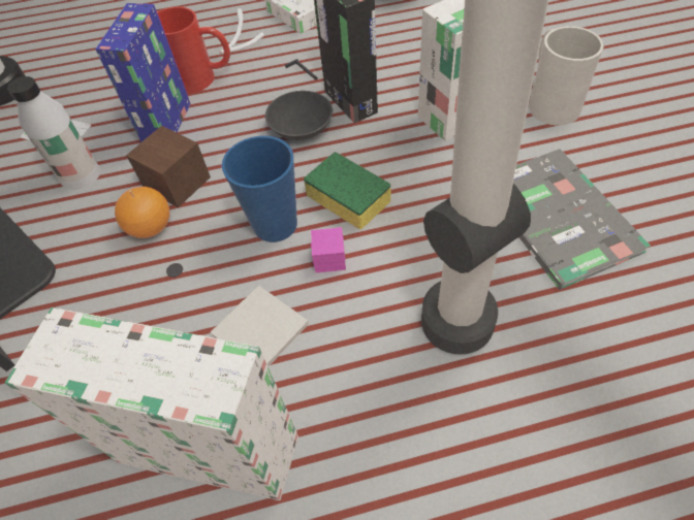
the cup seen at <270, 198> distance from lens: 61 centimetres
point-to-point distance the cup seen at <270, 198>–the box seen at <144, 70>: 26 centimetres
the bottle seen at <54, 135> depth value: 69 centimetres
pixel <549, 213> ↔ the bottle seen at <54, 135> distance: 60 centimetres
